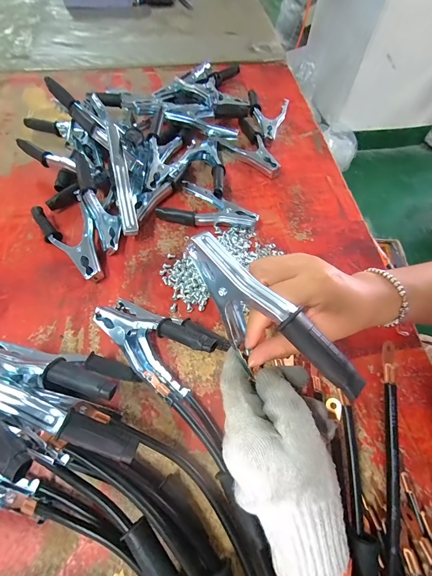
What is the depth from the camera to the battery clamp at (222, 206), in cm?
42.8
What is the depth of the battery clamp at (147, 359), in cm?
30.9
